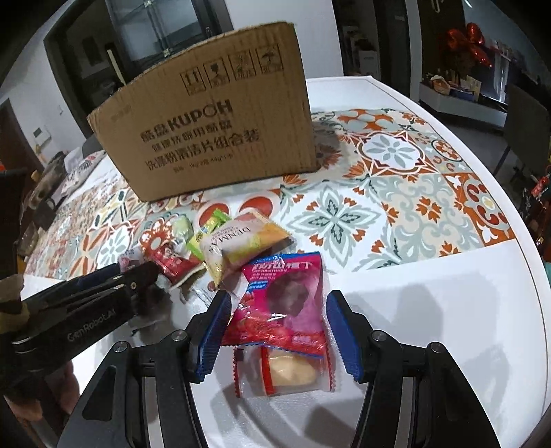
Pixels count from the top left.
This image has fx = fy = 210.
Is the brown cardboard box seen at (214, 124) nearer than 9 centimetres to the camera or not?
no
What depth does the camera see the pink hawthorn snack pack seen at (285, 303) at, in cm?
Maybe 10.6 centimetres.
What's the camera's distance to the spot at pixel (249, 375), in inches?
Roughly 4.4 inches from the viewpoint.
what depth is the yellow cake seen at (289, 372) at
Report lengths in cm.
That's 10.2 centimetres.
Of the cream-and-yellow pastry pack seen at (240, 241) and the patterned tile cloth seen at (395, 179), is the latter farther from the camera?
yes
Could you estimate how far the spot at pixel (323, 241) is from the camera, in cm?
It's 16.1 centimetres away.
